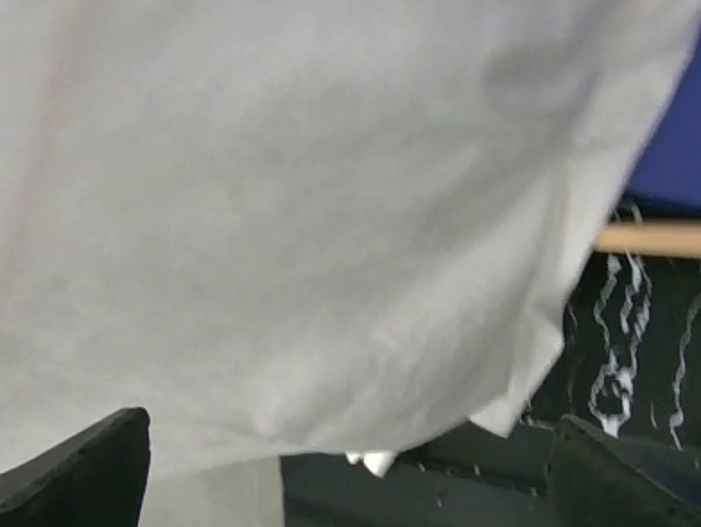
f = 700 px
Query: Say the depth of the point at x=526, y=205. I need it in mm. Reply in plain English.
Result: It's roughly 365 mm from the lens.
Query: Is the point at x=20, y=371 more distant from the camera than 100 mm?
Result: yes
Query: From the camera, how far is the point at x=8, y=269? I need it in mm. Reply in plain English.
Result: The depth is 196 mm.
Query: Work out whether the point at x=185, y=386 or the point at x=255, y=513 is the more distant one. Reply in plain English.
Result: I think the point at x=255, y=513.
